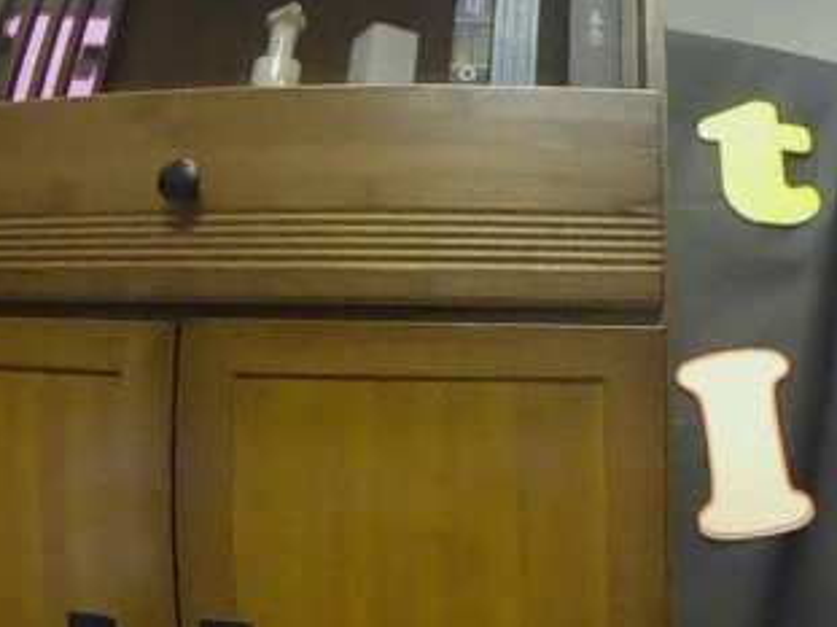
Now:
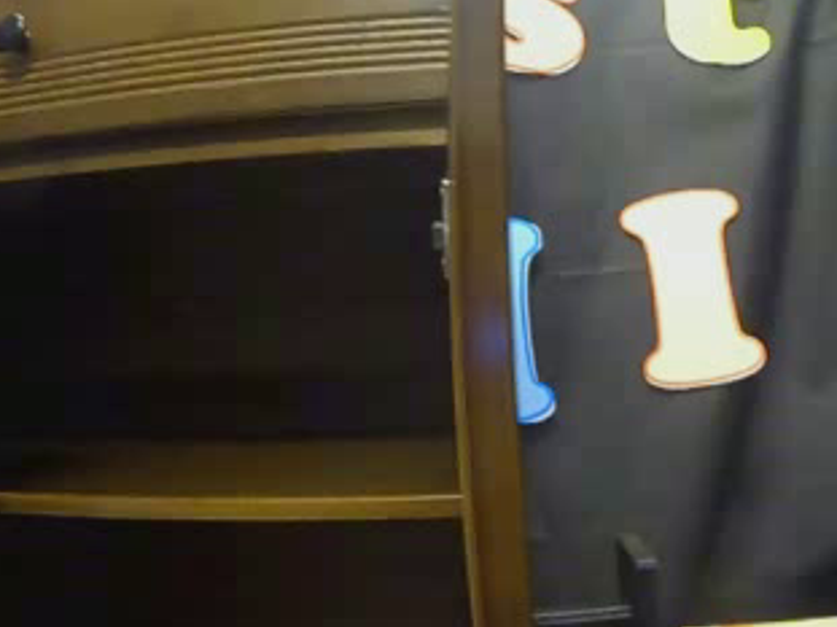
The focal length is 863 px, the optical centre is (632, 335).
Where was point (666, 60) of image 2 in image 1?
[722, 217]
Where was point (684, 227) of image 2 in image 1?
[738, 385]
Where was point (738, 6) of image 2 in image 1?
[789, 164]
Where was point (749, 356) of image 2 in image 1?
[798, 510]
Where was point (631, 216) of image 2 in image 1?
[687, 373]
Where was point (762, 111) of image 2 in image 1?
[811, 271]
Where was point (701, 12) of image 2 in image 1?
[755, 169]
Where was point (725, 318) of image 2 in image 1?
[776, 474]
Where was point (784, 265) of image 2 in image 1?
[829, 421]
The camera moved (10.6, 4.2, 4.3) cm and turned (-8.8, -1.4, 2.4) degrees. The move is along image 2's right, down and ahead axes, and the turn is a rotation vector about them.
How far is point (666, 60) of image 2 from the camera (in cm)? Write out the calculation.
Match in image 1: (722, 217)
Lens distortion: too large to triangulate
Depth ≈ 126.1 cm
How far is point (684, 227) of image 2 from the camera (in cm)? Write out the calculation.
Match in image 1: (738, 385)
Lens distortion: too large to triangulate
Depth ≈ 121.4 cm
